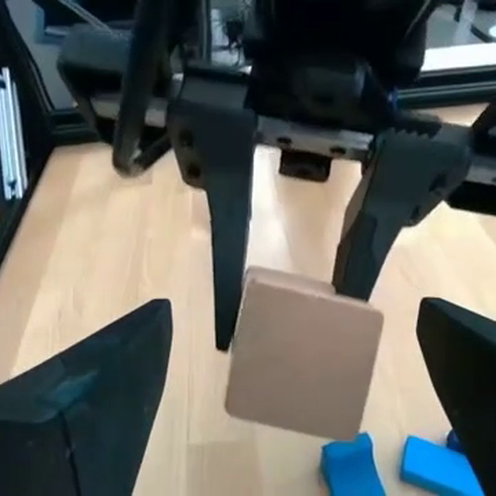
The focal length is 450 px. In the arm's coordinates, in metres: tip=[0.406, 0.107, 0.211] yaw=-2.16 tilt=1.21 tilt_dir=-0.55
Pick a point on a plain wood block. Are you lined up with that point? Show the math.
Plain wood block: pixel (309, 329)
Where the gripper would land if lowered vertically: (293, 321)
Error right in the image ≈ 0.003 m
Error up in the image ≈ -0.010 m
Image right, in the arm's axes = (cos(yaw), sin(yaw)) = (cos(-2.16), sin(-2.16)) = (-0.556, -0.831)
Image up, in the arm's axes = (-sin(yaw), cos(yaw)) = (0.831, -0.556)
Move = error right * image right + error up * image up = 0.003 * (-0.556, -0.831) + (-0.010) * (0.831, -0.556) = (-0.010, 0.003) m
Target = tip + move = (0.406, 0.107) + (-0.010, 0.003) = (0.396, 0.110) m
Distance to move = sqrt((-0.010)^2 + 0.003^2) = 0.010 m
Lined up (within 0.02 m)? 0.010 < 0.02, so yes
